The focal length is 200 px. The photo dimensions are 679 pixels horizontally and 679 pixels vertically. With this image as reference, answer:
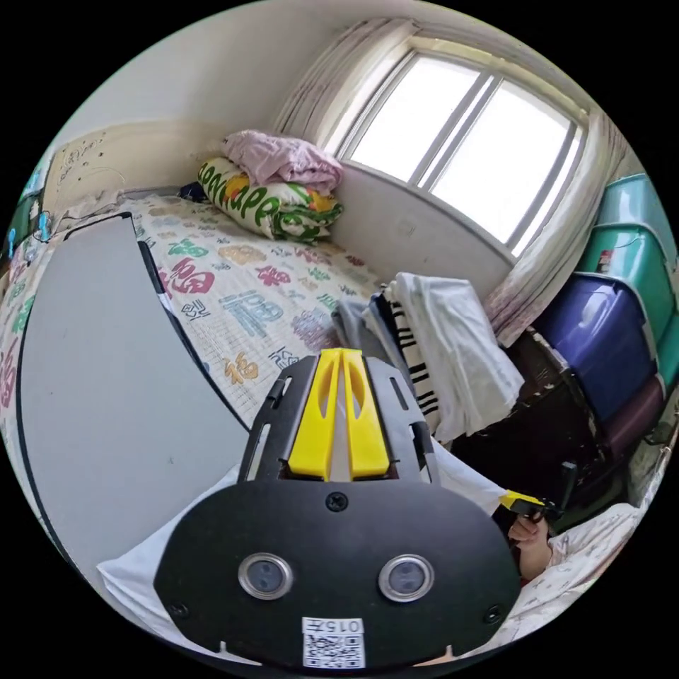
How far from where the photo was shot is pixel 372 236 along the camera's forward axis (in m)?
1.502

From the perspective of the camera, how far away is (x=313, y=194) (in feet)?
4.086

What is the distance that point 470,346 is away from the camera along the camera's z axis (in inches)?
18.98

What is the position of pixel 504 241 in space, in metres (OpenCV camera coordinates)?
(1.333, -0.858, 1.164)

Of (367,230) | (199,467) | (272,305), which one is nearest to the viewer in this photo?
(199,467)

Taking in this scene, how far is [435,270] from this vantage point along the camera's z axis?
4.397 ft

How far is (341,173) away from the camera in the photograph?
127.2cm

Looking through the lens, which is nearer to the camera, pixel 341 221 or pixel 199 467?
pixel 199 467

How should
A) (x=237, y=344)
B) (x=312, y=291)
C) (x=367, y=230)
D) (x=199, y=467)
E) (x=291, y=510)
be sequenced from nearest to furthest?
(x=291, y=510)
(x=199, y=467)
(x=237, y=344)
(x=312, y=291)
(x=367, y=230)

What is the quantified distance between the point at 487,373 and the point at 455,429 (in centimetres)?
18.0

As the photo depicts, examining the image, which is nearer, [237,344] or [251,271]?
[237,344]

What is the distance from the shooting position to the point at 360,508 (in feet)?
0.145

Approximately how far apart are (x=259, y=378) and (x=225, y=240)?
3.123ft

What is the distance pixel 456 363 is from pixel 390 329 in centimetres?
23.5

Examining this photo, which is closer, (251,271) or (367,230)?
(251,271)

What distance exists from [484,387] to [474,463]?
533mm

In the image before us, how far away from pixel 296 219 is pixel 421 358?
129.7 centimetres

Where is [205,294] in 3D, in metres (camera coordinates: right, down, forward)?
(-0.484, -0.182, 0.589)

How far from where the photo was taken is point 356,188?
1.355 meters

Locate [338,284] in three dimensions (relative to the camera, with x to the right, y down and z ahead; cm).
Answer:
(-2.3, -36.0, 113.2)

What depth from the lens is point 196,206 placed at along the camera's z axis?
1172 millimetres

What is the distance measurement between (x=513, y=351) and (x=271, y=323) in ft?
4.250

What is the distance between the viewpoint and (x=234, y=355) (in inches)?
19.47
